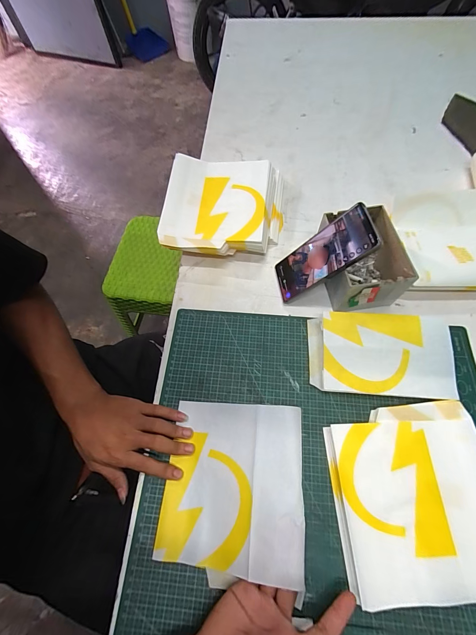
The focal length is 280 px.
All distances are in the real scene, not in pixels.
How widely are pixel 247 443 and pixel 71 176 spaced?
213.5cm

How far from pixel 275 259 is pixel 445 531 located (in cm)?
41.7

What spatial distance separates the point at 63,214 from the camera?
5.447 feet

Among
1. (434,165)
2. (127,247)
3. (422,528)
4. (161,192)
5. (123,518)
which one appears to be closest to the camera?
(422,528)

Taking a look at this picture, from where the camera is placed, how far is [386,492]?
12.86 inches

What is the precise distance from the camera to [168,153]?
5.792 ft

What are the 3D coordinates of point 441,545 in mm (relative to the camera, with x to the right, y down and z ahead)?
(221, 248, 304)

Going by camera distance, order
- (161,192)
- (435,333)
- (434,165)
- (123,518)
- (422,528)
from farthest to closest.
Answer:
(161,192) → (434,165) → (123,518) → (435,333) → (422,528)

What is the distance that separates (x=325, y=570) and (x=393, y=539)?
8.3 cm

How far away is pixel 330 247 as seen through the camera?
40.3cm

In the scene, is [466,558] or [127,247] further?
[127,247]

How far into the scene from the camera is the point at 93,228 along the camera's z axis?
1553mm

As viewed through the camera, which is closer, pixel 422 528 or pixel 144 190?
pixel 422 528

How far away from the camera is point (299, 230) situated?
52.9 cm

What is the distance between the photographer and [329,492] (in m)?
0.34

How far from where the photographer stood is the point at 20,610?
2.675ft

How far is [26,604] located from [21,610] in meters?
0.02

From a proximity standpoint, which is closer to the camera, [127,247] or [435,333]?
[435,333]

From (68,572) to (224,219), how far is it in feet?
1.92

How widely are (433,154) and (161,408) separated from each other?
0.74m

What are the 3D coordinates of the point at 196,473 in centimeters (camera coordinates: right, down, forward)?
(-5.2, 19.5, 35.0)

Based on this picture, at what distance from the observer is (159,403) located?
393 millimetres

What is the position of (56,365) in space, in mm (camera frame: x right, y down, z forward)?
(-250, 67, 386)
